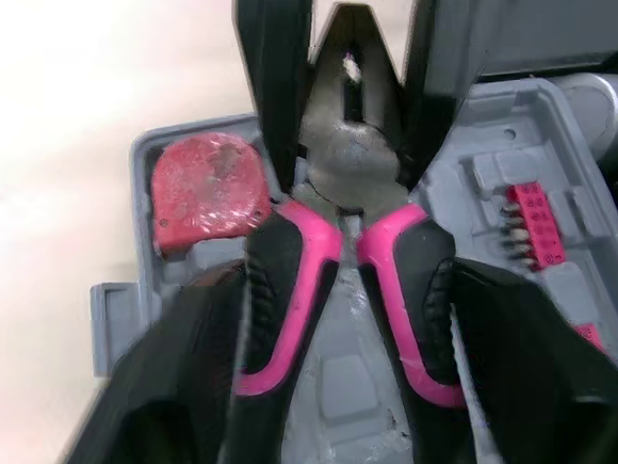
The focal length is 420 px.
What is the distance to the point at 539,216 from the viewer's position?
22.3 cm

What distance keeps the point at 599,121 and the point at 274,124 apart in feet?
0.977

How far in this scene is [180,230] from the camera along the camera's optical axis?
21.5 cm

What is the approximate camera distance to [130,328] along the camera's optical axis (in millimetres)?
194

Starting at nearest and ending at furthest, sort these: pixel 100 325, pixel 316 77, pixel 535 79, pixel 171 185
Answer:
pixel 316 77
pixel 100 325
pixel 171 185
pixel 535 79

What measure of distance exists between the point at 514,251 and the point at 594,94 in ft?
0.517

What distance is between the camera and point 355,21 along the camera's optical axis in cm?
10.8

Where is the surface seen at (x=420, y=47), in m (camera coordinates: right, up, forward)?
(0.023, 0.039, 0.088)

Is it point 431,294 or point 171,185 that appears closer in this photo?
point 431,294

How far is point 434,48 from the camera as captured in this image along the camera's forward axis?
8.2cm

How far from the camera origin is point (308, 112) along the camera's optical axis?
107 mm

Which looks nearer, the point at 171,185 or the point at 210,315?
the point at 210,315

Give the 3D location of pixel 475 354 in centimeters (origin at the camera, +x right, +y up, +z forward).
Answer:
(3.2, -2.4, 8.0)

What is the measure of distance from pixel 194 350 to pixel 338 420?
0.483 ft

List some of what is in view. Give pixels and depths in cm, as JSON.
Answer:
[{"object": "tape measure", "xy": [209, 187], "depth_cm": 22.1}, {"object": "pliers", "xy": [354, 162], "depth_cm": 9.8}]

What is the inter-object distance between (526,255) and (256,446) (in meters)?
0.191

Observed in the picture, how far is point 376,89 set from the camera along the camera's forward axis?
10.5 centimetres

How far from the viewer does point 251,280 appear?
3.61 inches
